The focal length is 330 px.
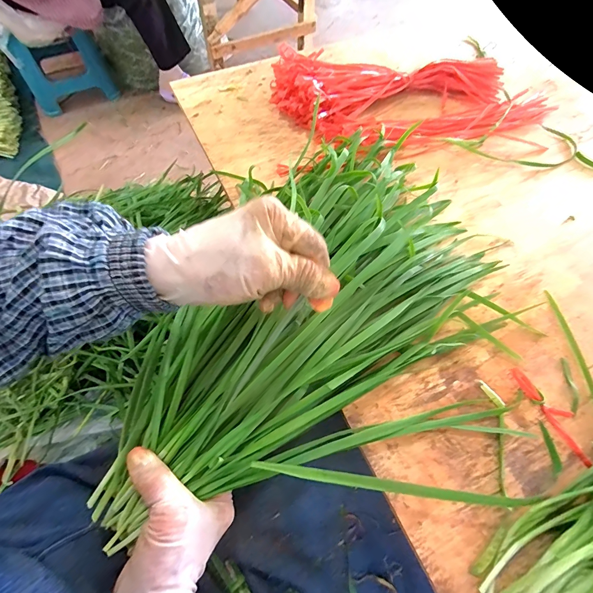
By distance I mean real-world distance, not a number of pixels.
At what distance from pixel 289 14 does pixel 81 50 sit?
0.919 meters

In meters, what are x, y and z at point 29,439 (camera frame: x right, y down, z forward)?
(-0.381, 0.204, 0.465)

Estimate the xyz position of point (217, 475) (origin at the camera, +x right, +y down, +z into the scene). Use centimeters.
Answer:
(-5.8, 13.2, 24.0)

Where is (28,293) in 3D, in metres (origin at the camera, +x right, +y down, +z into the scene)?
(-0.152, -0.002, 0.185)

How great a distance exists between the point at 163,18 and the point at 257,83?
2.758ft

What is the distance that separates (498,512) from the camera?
254 millimetres

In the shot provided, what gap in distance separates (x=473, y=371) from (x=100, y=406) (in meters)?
0.479

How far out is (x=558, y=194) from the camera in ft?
1.351

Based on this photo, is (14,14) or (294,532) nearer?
(294,532)

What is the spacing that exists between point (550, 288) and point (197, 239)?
0.368 metres

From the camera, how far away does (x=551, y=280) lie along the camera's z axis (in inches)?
13.91

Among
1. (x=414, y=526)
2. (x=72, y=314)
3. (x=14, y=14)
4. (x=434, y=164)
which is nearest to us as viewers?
(x=72, y=314)

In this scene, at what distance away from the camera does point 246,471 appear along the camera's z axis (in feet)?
0.795

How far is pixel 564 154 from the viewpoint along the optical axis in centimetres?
44.8

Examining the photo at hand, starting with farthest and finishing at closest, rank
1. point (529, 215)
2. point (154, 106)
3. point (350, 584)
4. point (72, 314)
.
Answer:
point (154, 106)
point (529, 215)
point (350, 584)
point (72, 314)

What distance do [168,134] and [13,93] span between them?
2.073 feet

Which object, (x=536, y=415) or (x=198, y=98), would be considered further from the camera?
(x=198, y=98)

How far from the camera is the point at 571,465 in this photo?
27.0 cm

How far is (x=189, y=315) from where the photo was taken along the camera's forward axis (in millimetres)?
290

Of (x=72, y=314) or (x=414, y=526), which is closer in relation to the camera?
(x=72, y=314)

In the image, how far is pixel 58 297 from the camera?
175mm

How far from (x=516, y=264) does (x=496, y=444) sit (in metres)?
0.196

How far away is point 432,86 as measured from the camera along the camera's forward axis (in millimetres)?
497
